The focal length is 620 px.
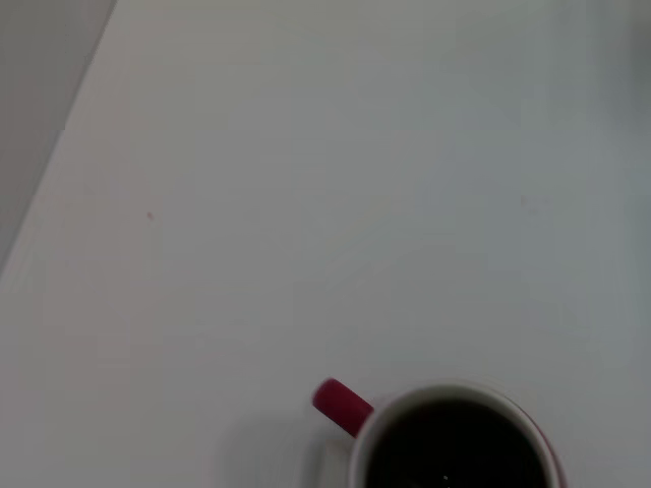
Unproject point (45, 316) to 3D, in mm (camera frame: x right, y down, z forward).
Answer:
(-194, 50, 444)

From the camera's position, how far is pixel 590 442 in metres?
0.314

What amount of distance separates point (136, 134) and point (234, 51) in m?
0.106

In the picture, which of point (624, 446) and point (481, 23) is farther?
point (481, 23)

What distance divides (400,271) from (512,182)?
91 millimetres

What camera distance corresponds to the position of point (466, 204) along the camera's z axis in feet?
1.290

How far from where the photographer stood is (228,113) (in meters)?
0.486

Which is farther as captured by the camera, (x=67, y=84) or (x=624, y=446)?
(x=67, y=84)

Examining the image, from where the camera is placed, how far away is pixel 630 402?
0.318 m

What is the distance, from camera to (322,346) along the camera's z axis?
1.235 ft

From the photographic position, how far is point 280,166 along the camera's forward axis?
44.8 cm

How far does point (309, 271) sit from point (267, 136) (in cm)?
12.2

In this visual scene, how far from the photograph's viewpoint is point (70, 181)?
1.638 ft

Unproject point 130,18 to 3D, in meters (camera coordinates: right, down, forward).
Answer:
(-0.172, -0.209, 0.572)

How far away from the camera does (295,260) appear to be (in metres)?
0.409

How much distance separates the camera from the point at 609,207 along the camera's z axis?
1.203ft

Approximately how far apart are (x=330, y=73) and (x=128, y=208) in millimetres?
184

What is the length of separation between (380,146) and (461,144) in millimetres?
55

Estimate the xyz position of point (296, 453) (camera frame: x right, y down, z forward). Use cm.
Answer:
(-1.3, 11.8, 35.4)

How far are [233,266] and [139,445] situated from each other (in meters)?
0.126
